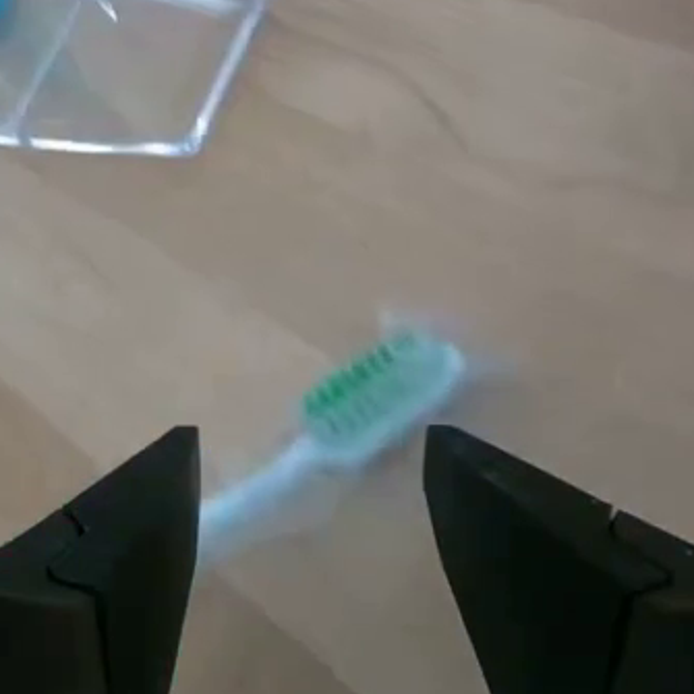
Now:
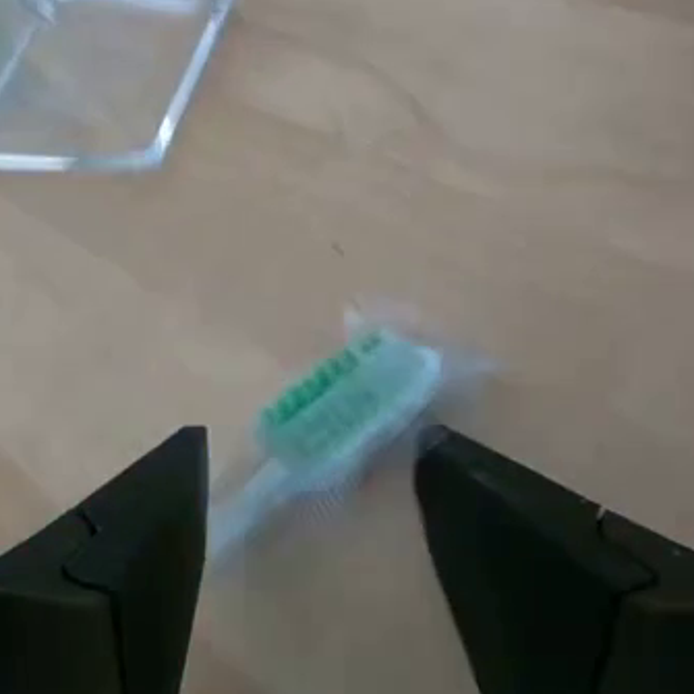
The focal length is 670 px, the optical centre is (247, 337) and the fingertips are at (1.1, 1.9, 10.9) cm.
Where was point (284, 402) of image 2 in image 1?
[320, 390]
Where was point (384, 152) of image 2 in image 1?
[411, 153]
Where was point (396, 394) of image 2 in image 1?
[424, 387]
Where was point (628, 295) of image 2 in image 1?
[629, 296]
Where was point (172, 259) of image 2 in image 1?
[209, 244]
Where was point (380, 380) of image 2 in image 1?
[411, 374]
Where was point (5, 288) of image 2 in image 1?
[46, 265]
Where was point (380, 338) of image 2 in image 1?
[412, 336]
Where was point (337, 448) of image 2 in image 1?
[371, 427]
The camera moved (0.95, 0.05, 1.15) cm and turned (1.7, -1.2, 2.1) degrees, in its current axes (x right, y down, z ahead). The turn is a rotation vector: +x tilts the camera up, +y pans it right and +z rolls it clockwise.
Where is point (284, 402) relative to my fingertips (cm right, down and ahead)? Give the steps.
In image 1: (320, 390)
Lens distortion: small
Without the rotation = (320, 390) rotated by (-1.7, 1.2, -2.1) degrees = (337, 407)
Disparity in x = 337 - 284 = 53 px
Pixels from centre = 337 - 247 = 90 px
Depth = (focal length * move right - pixels from centre * move ahead) / disparity = (670 * 0.95 - 90 * 1.15) / 53 = (636.5 - 103.5) / 53 = 533 / 53 = 10.1 cm
Right of the camera = (x - centre x) * depth / focal length = (284 - 247) * 10.1 / 670 = 0.6 cm
Down from the camera = (y - centre y) * depth / focal length = (402 - 337) * 10.1 / 670 = 1.0 cm
Offset = (right, down, depth) - fingertips = (0.6, 1.0, 10.1) - (1.1, 1.9, 10.9) = (-0.5, -0.9, -0.8) cm
Between the fingers? maybe
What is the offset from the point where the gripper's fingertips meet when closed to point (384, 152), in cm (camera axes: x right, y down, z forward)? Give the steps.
In image 1: (411, 153)
Lens distortion: small
Without the rotation = (411, 153) rotated by (-1.7, 1.2, -2.1) degrees = (418, 167)
Disparity in x = 418 - 384 = 34 px
Pixels from centre = 418 - 247 = 171 px
Depth = (focal length * move right - pixels from centre * move ahead) / disparity = (670 * 0.95 - 171 * 1.15) / 34 = (636.5 - 196.65) / 34 = 439.85 / 34 = 12.9 cm
Right of the camera = (x - centre x) * depth / focal length = (384 - 247) * 12.9 / 670 = 2.6 cm
Down from the camera = (y - centre y) * depth / focal length = (152 - 337) * 12.9 / 670 = -3.6 cm
Offset = (right, down, depth) - fingertips = (2.6, -3.6, 12.9) - (1.1, 1.9, 10.9) = (1.5, -5.5, 2.0) cm
Between the fingers? no
